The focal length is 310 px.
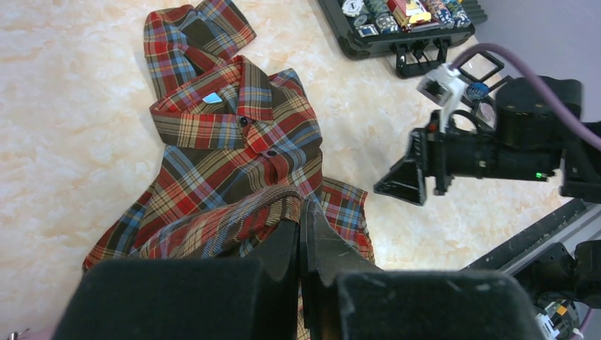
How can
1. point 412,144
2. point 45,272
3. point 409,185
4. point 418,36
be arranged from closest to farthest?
point 45,272 → point 412,144 → point 409,185 → point 418,36

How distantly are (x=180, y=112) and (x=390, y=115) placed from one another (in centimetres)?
37.0

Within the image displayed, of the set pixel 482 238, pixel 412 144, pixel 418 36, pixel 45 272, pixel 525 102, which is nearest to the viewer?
pixel 45 272

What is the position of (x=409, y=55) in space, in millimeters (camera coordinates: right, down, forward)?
(215, -238, 633)

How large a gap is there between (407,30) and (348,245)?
60.9cm

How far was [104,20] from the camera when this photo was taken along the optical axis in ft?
1.519

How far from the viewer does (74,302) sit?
1.22 inches

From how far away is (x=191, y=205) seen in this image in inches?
15.70

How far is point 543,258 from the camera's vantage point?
564mm

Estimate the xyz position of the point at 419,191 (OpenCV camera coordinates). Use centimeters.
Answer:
(14.8, 2.8, 40.0)

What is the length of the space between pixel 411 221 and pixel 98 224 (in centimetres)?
45.2

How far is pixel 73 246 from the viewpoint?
35.2 cm

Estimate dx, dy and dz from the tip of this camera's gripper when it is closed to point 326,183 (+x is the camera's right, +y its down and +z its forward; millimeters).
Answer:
(32, 1, 329)

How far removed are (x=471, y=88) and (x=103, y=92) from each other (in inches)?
27.29

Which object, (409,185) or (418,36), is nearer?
(409,185)

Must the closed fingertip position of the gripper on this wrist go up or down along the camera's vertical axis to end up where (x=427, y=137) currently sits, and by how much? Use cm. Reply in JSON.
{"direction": "up", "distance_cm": 5.9}

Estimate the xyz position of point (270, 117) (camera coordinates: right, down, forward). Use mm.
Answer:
(-51, -76, 440)

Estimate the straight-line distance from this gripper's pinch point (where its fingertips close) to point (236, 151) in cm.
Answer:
29.8

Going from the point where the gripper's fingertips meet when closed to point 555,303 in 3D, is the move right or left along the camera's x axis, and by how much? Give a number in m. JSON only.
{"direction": "right", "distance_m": 0.026}

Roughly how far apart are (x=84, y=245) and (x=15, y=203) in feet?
0.296

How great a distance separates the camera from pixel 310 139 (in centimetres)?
44.8

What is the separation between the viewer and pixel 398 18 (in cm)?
58.7

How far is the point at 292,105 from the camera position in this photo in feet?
1.507

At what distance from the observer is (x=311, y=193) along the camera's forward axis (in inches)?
17.41

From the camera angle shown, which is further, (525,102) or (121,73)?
(121,73)

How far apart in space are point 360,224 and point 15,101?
49.1cm

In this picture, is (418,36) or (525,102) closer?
(525,102)
